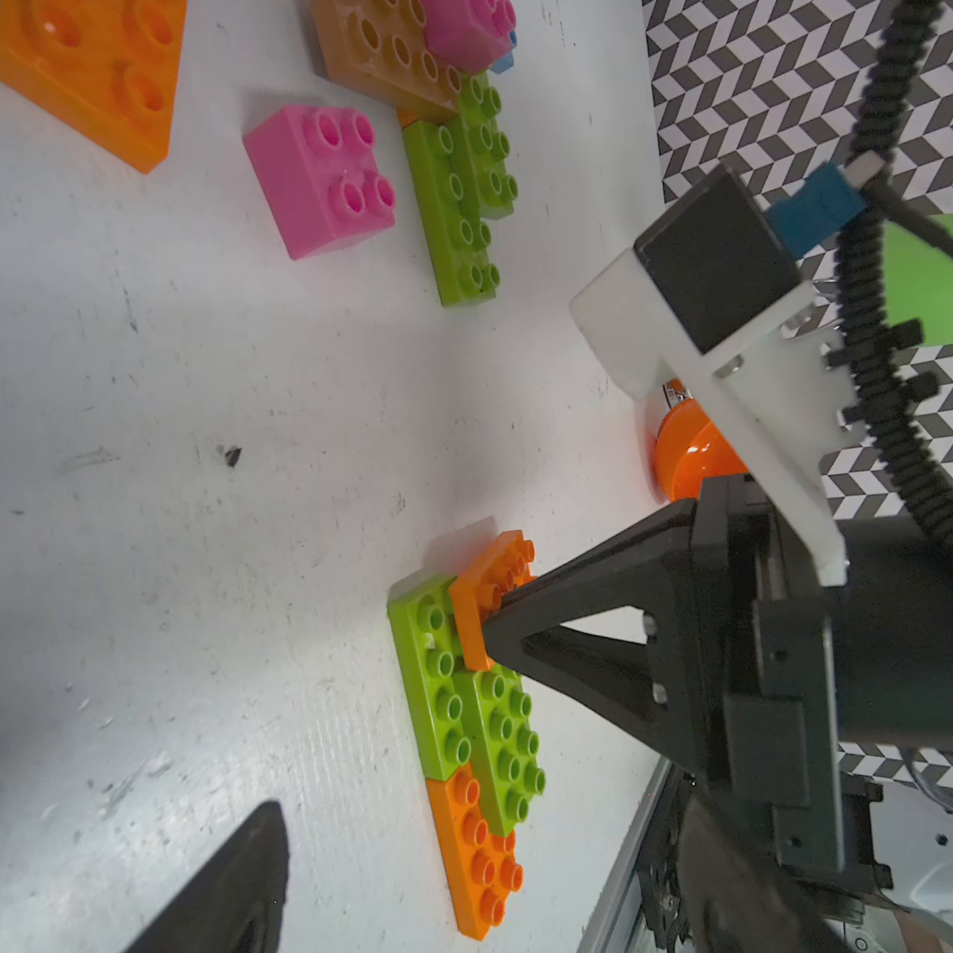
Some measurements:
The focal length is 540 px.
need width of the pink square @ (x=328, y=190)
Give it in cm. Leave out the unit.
3.6
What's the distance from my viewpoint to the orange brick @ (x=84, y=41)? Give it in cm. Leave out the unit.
11.0
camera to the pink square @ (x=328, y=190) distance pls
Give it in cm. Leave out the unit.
15.5
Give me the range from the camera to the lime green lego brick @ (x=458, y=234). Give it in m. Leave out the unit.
0.220
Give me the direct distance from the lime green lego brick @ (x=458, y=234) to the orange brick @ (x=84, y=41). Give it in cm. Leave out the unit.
13.4
